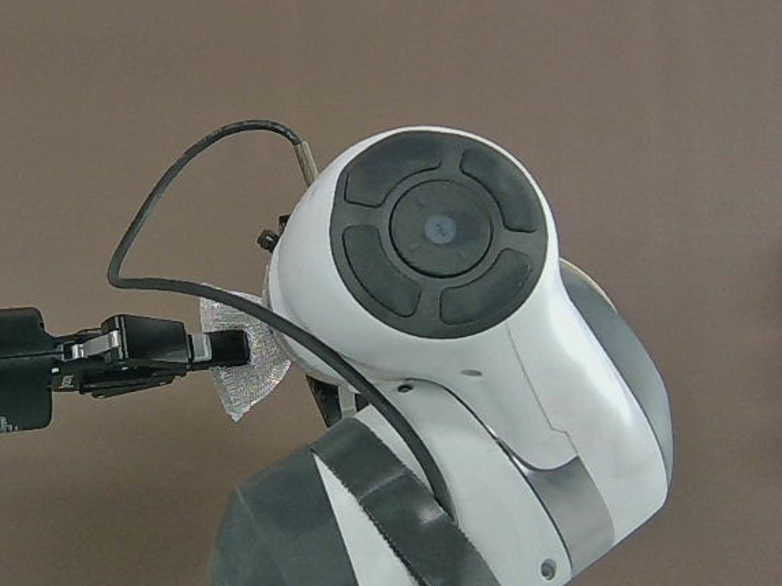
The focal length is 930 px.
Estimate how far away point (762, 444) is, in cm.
84.4
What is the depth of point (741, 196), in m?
0.876
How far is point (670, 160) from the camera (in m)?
0.878
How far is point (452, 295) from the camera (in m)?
0.285
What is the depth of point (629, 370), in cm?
33.1
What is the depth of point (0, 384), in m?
0.531
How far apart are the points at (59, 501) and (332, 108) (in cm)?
44.2
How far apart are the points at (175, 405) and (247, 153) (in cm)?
24.5
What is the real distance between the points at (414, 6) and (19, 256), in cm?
44.1
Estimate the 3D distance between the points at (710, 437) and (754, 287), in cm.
14.5
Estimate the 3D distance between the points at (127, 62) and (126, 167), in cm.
10.2
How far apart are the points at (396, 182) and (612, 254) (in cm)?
63.7
